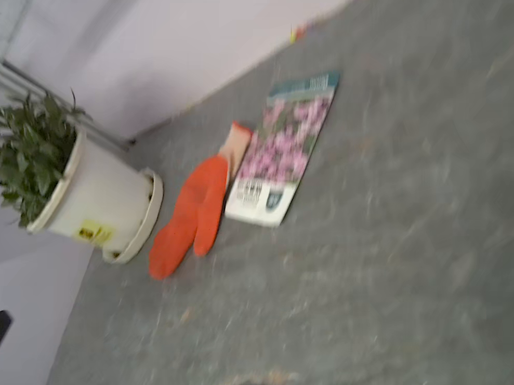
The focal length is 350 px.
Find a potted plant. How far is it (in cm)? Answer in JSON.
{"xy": [74, 190], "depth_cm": 49.8}
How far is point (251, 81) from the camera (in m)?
0.510
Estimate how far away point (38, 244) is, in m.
0.708
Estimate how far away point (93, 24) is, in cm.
56.6
